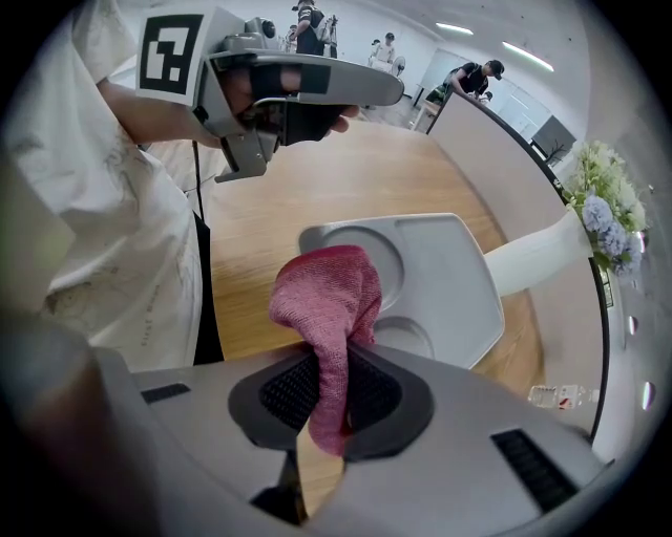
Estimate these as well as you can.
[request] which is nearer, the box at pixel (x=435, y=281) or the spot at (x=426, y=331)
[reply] The closer one is the spot at (x=426, y=331).
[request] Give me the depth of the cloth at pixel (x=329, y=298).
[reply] About 10.3 cm.
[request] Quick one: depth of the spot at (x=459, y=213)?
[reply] About 35.8 cm.
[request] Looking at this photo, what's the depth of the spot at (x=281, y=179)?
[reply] About 27.8 cm from the camera.
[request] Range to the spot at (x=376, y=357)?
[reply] 7.7 cm.
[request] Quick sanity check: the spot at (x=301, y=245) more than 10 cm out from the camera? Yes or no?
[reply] yes
